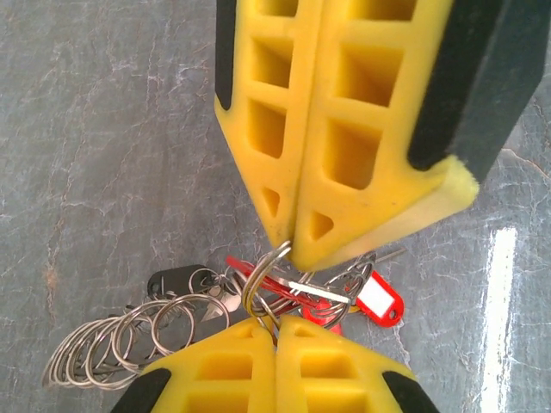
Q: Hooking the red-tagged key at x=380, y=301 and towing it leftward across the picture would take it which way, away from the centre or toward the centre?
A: toward the centre
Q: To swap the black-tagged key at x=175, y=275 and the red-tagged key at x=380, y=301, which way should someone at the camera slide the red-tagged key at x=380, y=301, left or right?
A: left
